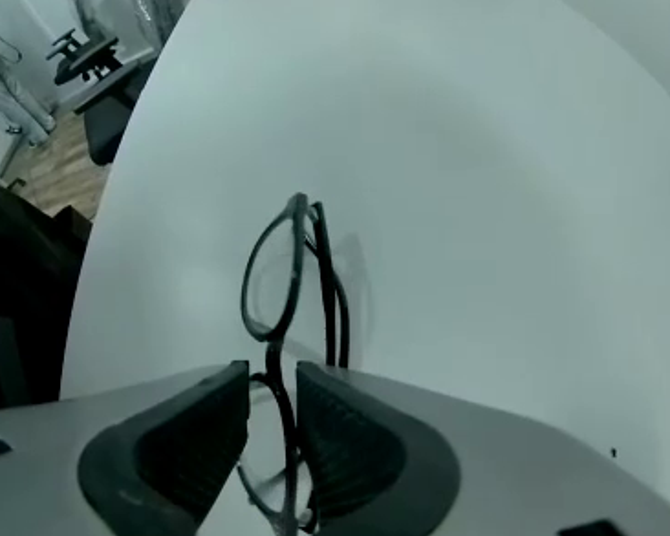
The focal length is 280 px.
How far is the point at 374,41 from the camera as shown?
8.82 inches

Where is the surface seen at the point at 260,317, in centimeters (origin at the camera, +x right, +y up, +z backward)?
(-3.8, -2.7, -14.3)

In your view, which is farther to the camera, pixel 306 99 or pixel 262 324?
pixel 306 99

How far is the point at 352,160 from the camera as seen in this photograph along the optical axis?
0.173 m

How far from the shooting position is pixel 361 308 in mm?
141

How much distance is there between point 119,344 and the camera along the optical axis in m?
0.139

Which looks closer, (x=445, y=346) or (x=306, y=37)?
(x=445, y=346)

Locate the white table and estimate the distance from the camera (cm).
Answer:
(500, 161), 16.6 cm

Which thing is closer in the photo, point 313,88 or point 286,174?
point 286,174

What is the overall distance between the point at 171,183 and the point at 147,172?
36 mm

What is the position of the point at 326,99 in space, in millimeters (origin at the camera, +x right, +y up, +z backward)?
(-2, 133, -197)

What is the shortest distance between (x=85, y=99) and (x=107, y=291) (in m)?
0.774

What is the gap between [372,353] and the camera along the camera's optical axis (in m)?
0.134

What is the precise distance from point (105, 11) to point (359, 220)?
278.3 cm

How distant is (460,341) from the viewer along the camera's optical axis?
0.436 feet

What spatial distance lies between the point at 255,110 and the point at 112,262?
0.170m

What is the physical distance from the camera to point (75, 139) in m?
1.476

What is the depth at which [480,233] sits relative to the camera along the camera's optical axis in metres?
0.151
